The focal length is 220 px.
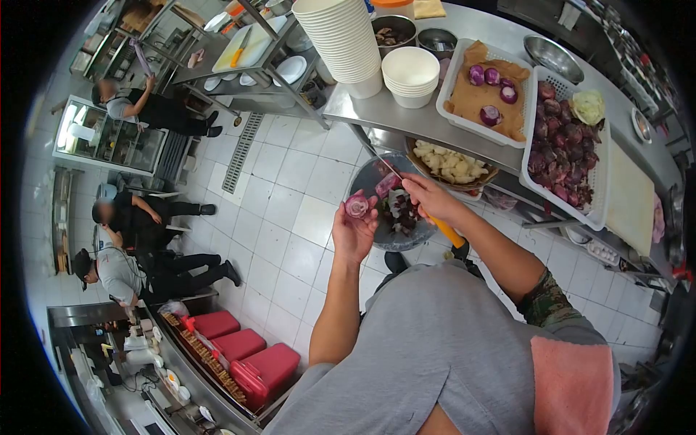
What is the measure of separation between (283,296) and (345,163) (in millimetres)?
1167

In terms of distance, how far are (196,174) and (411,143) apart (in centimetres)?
254.0

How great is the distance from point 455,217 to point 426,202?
0.062 meters

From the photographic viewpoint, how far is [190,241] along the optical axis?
2030 millimetres

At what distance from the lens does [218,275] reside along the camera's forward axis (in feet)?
5.957

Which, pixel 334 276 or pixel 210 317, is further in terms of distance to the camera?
pixel 210 317

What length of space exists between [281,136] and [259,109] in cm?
48.3

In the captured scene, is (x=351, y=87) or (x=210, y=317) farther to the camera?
(x=210, y=317)

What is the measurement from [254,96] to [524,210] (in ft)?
7.497

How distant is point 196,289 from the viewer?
168.4cm

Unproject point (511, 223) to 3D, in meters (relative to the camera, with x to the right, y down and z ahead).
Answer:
(1.046, 0.021, 1.316)

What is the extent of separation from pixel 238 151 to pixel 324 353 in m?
2.136

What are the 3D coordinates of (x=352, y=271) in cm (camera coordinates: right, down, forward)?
(-2.0, 10.9, 46.7)

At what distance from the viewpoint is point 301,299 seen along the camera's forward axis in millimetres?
1607

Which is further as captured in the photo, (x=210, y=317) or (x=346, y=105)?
(x=210, y=317)

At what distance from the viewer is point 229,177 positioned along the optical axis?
1947mm

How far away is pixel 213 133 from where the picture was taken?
198.8 centimetres

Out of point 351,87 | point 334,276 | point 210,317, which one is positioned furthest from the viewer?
point 210,317

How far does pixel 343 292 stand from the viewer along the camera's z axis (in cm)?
44.1

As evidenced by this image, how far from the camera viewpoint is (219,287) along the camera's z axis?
1.912 m

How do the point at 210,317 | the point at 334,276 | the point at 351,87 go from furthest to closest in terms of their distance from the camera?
the point at 210,317 → the point at 351,87 → the point at 334,276

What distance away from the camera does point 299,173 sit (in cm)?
170.5

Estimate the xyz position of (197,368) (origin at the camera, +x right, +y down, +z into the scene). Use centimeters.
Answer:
(-102.3, 92.2, 86.0)
